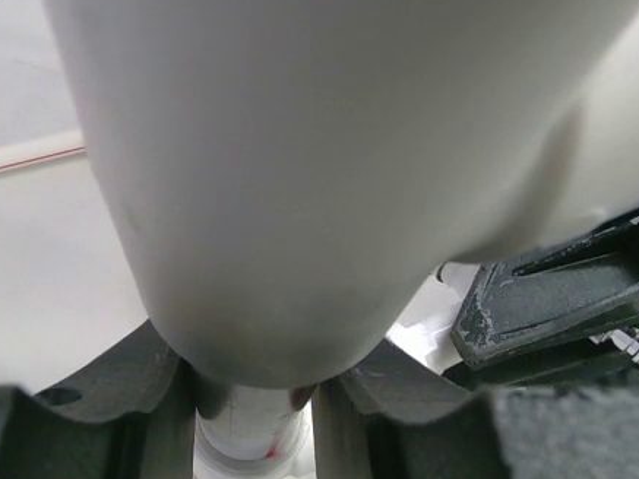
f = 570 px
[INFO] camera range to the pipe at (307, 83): 0.05 m
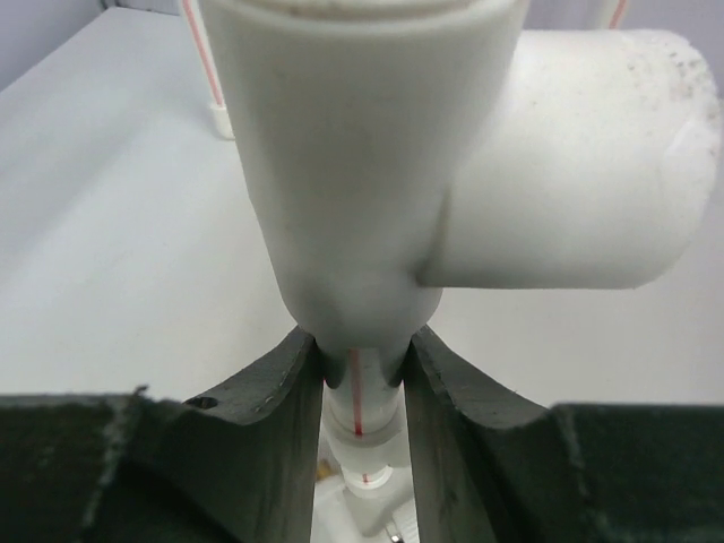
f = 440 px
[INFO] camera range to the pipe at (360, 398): 0.13 m
